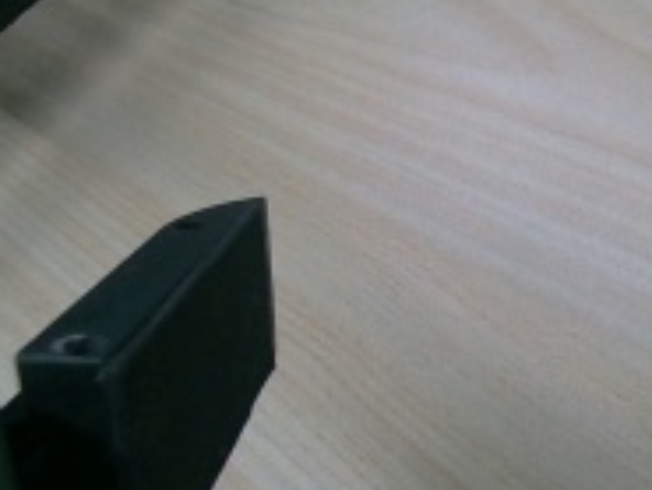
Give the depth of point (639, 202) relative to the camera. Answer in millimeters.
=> 144 millimeters
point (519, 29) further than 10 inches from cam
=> no
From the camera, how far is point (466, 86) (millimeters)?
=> 173 millimeters
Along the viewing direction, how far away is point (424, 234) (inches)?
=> 6.2 inches
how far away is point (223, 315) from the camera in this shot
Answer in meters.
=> 0.086 meters
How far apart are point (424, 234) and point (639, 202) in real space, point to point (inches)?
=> 1.7 inches
